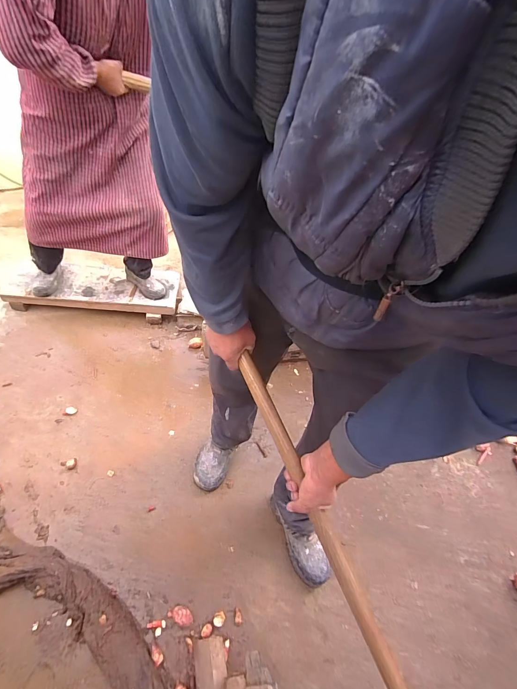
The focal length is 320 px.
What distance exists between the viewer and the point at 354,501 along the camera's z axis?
1.152 meters

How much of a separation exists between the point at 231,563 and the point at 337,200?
1081 millimetres

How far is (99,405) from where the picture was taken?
1.240m

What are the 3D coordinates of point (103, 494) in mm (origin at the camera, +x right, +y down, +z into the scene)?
(-548, 528, 1008)

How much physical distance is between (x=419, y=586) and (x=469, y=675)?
21.4 centimetres

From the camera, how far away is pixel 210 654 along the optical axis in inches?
28.22

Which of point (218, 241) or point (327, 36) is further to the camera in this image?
point (218, 241)

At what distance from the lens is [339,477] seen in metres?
0.543

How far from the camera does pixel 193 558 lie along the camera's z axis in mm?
927

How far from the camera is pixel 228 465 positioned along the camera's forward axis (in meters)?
1.140

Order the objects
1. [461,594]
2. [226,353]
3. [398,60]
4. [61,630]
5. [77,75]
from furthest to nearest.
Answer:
[461,594], [77,75], [61,630], [226,353], [398,60]

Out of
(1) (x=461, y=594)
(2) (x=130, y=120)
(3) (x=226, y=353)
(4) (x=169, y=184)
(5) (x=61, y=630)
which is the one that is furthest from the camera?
(2) (x=130, y=120)

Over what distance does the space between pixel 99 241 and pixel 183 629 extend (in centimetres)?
145.2

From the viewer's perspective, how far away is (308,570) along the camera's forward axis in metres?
0.918

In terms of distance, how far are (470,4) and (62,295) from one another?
5.930 ft

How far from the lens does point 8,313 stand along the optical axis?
5.094 ft

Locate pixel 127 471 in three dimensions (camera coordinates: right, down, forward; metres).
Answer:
(-0.490, 0.467, 1.071)

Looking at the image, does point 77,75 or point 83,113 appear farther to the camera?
point 83,113

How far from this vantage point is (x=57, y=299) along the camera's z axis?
155.2 centimetres

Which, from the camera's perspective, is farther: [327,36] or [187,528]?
[187,528]

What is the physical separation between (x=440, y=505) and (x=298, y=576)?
24.65 inches

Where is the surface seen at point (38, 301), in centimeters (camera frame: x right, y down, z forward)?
(-117.3, -21.4, 155.2)

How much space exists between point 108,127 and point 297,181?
4.107 feet
